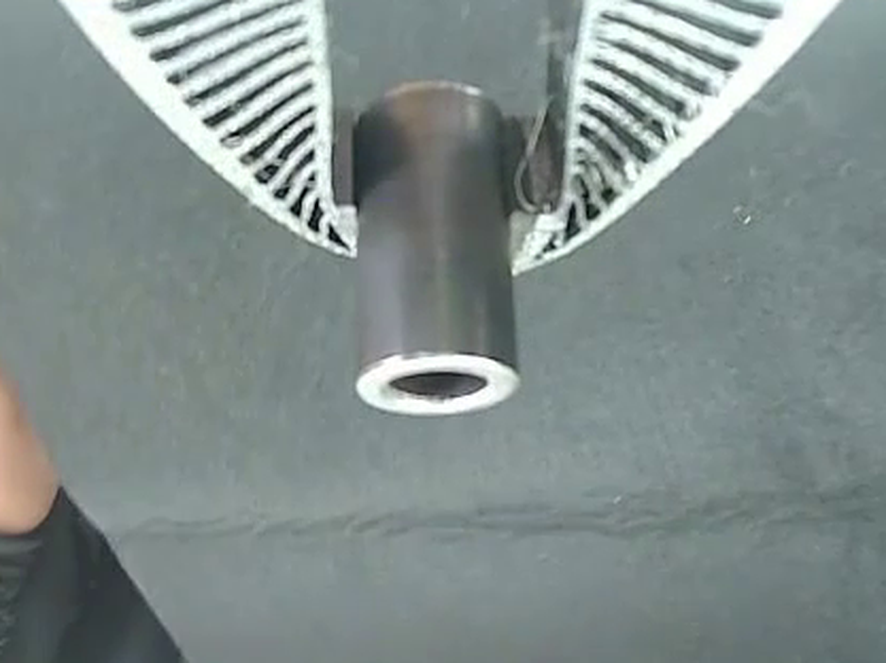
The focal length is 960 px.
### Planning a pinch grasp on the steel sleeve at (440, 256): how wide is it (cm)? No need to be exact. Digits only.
2

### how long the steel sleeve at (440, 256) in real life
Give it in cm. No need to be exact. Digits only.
4

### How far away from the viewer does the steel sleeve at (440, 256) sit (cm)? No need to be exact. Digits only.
12

